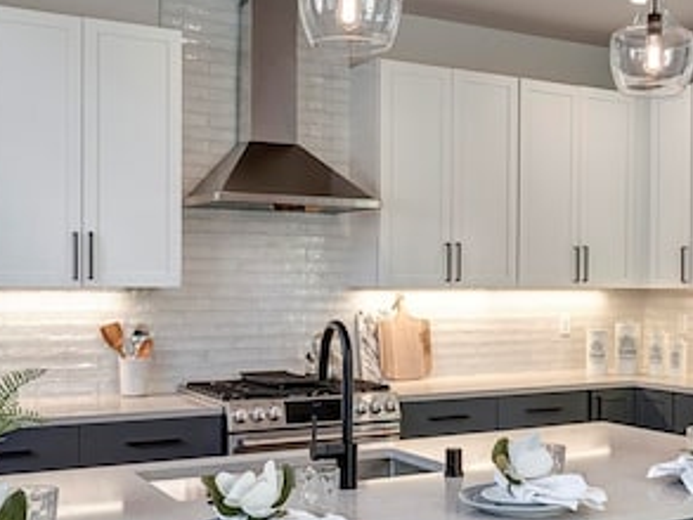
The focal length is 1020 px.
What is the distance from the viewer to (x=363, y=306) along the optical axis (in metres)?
5.09

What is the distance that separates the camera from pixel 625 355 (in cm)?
548

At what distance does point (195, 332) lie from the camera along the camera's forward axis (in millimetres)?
4709

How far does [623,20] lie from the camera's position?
5.09 m

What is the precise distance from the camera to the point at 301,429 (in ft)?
13.7

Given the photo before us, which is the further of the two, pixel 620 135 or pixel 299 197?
pixel 620 135

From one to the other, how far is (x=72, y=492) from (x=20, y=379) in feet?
1.84

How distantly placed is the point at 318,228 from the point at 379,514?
119 inches

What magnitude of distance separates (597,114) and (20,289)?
292 cm

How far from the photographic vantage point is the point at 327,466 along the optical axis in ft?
7.27

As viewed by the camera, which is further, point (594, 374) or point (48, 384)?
point (594, 374)

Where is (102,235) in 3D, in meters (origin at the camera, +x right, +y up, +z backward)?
(-0.93, 0.09, -4.18)

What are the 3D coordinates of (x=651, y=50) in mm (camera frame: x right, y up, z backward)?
(779, 537, -2566)

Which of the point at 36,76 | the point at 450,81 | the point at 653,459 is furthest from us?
the point at 450,81

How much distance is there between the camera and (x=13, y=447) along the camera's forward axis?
373 cm

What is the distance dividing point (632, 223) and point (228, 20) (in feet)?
7.51

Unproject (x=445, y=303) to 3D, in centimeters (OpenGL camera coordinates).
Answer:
(52, -23, -529)

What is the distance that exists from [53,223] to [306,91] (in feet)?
4.69

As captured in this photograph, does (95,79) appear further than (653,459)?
Yes

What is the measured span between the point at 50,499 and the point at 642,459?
1492 millimetres

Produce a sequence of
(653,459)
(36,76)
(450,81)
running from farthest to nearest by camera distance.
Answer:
(450,81)
(36,76)
(653,459)

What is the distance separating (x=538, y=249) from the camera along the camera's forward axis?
512 cm

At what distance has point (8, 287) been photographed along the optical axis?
403 centimetres
